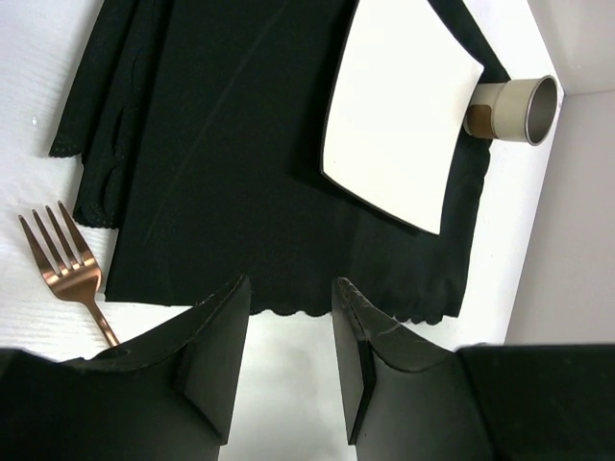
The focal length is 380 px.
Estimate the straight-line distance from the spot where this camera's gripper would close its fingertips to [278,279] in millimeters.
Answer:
161

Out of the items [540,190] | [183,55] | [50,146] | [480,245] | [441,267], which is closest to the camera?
[50,146]

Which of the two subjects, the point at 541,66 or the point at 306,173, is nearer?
the point at 306,173

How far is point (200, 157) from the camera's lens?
24.6 cm

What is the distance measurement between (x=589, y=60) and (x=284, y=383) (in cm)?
79.7

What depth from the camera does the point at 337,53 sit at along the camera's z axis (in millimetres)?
313

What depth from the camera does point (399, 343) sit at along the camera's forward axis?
0.263ft

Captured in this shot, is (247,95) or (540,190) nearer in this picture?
(247,95)

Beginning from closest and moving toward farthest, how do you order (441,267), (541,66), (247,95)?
(247,95) < (441,267) < (541,66)

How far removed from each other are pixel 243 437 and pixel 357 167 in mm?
249

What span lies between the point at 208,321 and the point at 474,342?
0.629m

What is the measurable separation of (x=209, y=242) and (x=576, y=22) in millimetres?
720

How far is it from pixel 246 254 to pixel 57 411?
0.797 ft

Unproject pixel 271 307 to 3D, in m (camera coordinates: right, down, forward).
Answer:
(-0.032, 0.059, 0.310)

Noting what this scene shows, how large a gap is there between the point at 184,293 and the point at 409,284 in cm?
27.2

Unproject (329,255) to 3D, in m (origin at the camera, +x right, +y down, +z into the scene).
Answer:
(0.017, 0.018, 0.341)

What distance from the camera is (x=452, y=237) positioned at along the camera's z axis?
48.3 centimetres

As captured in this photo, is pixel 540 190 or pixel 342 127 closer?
pixel 342 127

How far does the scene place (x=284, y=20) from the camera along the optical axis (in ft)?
0.899

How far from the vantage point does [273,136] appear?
0.932 ft

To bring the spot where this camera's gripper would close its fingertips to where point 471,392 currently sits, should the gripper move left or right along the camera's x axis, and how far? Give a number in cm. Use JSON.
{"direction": "right", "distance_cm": 2.0}

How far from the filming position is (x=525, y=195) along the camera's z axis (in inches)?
27.30

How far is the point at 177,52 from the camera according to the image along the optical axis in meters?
0.225

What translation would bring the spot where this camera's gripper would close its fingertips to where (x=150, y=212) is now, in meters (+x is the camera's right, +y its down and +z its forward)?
(-0.092, -0.030, 0.079)

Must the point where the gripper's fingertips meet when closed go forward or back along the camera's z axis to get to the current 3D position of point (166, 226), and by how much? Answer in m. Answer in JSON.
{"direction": "forward", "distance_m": 0.088}

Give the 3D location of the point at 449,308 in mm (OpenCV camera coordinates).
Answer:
(183, 96, 493)

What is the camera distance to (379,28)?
32.1 centimetres
